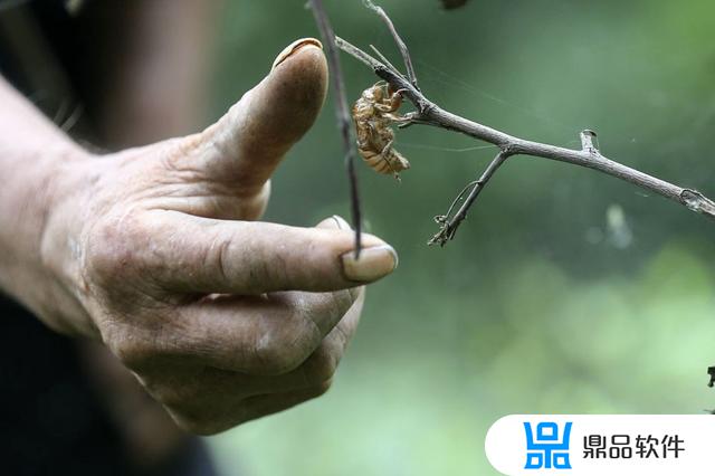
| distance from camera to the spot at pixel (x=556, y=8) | 46.7 centimeters. |
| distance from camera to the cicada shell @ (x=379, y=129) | 36.9 centimeters. |
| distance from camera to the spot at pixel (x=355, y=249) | 36.7 centimeters. |
